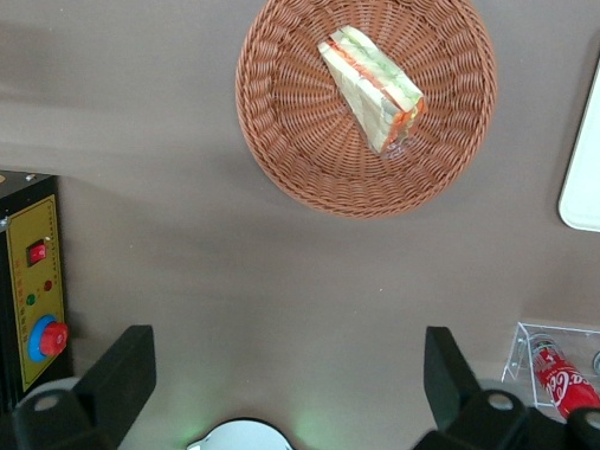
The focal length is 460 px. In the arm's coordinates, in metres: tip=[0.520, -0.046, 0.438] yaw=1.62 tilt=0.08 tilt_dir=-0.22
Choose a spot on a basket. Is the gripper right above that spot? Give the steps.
Basket: at (289, 150)
Where the gripper would land: (322, 146)
Gap right in the picture ≈ -0.041 m
Gap up in the picture ≈ -0.004 m
Picture right, in the arm's axes = (cos(yaw), sin(yaw)) = (cos(1.62), sin(1.62)) = (-0.049, 0.999)
Picture up, in the arm's axes = (-sin(yaw), cos(yaw)) = (-0.999, -0.049)
Move = gap right * picture right + gap up * picture up = -0.041 * (-0.049, 0.999) + (-0.004) * (-0.999, -0.049) = (0.006, -0.041) m
Goal = tip + move = (0.520, -0.046) + (0.006, -0.041) = (0.526, -0.087) m
Length of the move = sqrt(0.006^2 + (-0.041)^2) = 0.041 m
Lined up (within 0.02 m)? 0.041 >= 0.02, so no
